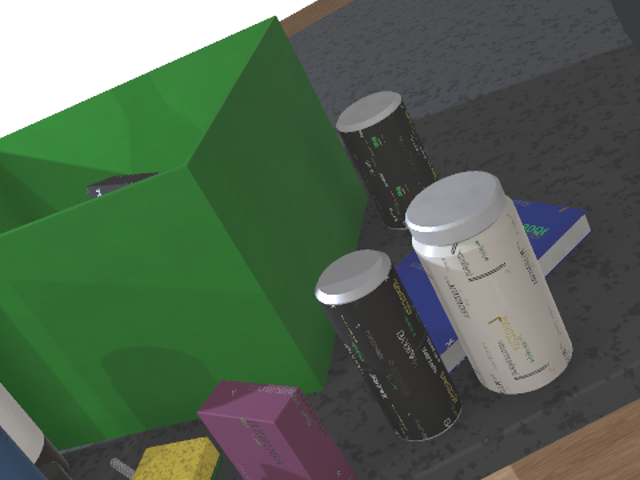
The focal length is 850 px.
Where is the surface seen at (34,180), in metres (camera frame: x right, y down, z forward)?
(-0.335, -0.070, 0.980)

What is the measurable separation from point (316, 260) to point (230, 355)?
0.399 ft

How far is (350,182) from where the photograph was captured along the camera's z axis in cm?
88.3

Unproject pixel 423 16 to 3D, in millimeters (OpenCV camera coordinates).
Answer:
(163, -352, 1346)

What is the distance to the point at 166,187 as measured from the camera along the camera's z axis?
1.948ft

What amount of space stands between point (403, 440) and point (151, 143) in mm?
479

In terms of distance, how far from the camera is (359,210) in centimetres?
88.5

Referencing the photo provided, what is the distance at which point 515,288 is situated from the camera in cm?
53.3

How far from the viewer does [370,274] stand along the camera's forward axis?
1.733ft

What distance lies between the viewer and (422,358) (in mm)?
553

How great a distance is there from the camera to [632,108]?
82.3 centimetres

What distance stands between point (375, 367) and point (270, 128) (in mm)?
268

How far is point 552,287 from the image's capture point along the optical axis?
2.158ft

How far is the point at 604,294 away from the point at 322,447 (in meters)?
0.237

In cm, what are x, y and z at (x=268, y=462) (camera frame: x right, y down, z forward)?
(-3.4, 14.9, 56.5)

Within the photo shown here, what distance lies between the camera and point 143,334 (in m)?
0.679
